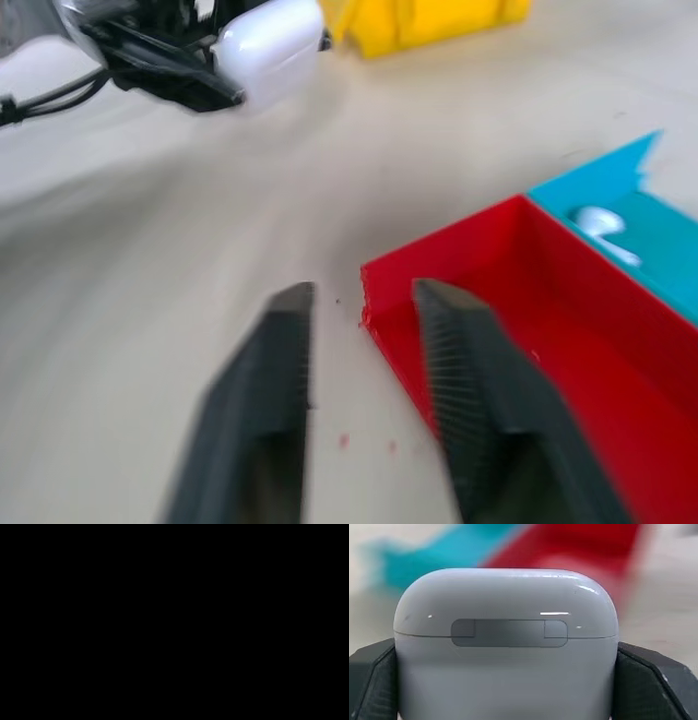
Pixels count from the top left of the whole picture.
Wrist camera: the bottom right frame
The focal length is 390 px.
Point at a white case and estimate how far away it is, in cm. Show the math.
Pixel: (504, 658)
Edge pixels: (398, 659), (614, 662)
Size in the image = √((614 - 398)² + (662 - 659)²) = 216 px
True size ≈ 4.9 cm
Distance = focal length × true size / size in the image = 390 × 4.9 / 216 = 8.8 cm
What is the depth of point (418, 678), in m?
0.087
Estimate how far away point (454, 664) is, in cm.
8.6
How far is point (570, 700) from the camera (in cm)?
8.6
